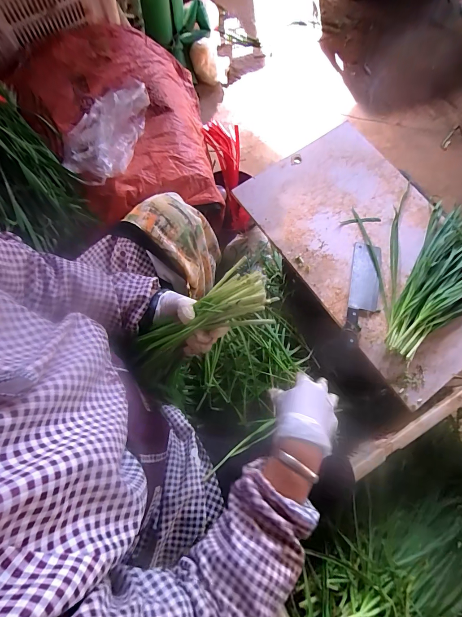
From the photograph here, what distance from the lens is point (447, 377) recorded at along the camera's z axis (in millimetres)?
700

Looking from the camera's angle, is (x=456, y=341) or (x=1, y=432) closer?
(x=1, y=432)

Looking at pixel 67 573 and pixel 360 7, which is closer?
pixel 67 573

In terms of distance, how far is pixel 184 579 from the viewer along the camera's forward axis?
31.1 cm

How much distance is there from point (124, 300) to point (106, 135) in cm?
38.1

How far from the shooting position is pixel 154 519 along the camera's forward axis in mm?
461

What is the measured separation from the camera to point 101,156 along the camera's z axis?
24.23 inches

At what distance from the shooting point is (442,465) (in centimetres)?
74.7

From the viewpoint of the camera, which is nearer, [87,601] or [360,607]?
[87,601]

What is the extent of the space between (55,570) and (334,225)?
802mm

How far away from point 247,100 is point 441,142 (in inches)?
32.64

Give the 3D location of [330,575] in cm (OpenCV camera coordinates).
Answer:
(19.0, 50.9, 60.3)

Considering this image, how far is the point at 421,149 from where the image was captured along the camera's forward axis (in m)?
1.301

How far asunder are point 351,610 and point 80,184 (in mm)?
955

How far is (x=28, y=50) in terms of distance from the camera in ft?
2.345

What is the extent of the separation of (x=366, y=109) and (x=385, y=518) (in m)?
1.542

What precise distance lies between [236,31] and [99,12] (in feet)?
2.843

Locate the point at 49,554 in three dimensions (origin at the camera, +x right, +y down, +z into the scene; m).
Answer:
(-0.115, 0.156, 0.200)

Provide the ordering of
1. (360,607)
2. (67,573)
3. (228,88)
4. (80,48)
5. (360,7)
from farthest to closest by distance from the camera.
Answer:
1. (360,7)
2. (228,88)
3. (80,48)
4. (360,607)
5. (67,573)

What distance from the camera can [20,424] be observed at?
218mm

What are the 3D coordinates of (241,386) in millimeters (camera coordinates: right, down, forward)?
(24, 174, 704)

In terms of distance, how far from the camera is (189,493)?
1.565 feet

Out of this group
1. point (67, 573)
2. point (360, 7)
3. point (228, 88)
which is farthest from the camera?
point (360, 7)
